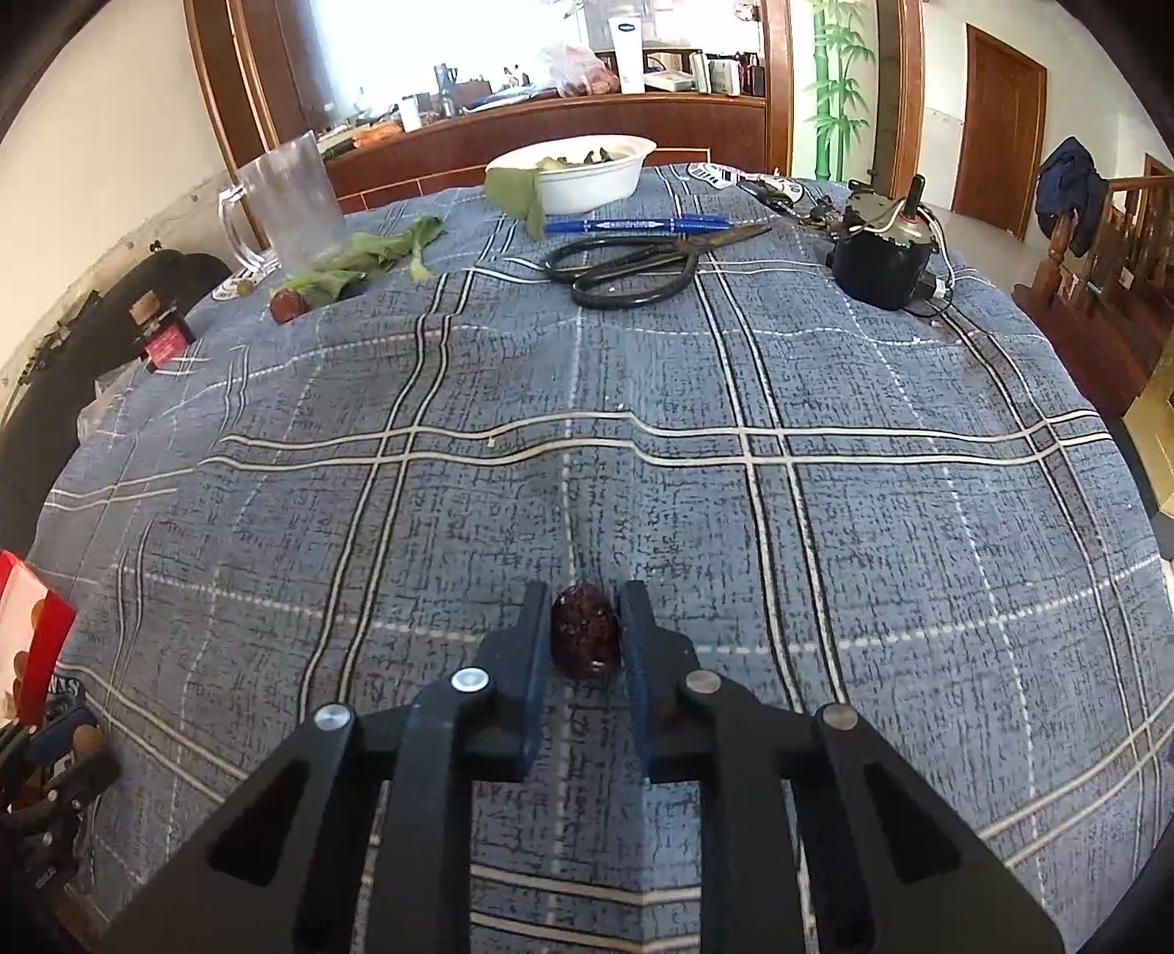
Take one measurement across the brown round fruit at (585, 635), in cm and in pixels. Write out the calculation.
Physical span ≈ 2.6 cm
Edges: (585, 583), (585, 679)
Apparent span = 679 - 583 = 96 px
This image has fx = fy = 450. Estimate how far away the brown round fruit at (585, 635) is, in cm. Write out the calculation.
Depth = focal length * physical span / apparent span = 450 * 2.6 / 96 = 12.2 cm
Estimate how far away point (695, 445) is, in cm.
16.1
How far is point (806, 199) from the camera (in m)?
0.32
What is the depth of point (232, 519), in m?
0.17
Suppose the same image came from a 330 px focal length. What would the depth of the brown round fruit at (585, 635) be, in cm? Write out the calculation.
Depth = focal length * physical span / apparent span = 330 * 2.6 / 96 = 8.9 cm
